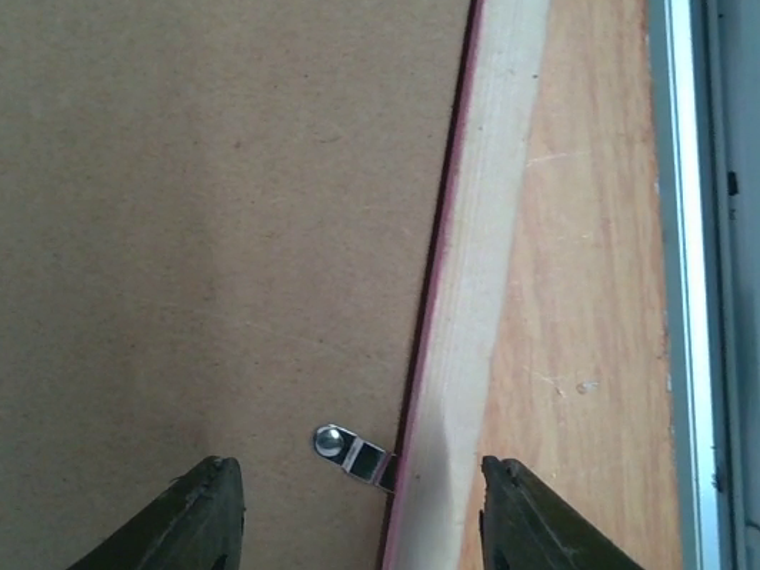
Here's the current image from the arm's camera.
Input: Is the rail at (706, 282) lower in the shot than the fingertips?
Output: No.
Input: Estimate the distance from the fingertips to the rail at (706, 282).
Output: 118 millimetres.
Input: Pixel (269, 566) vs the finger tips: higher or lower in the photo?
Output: Lower.
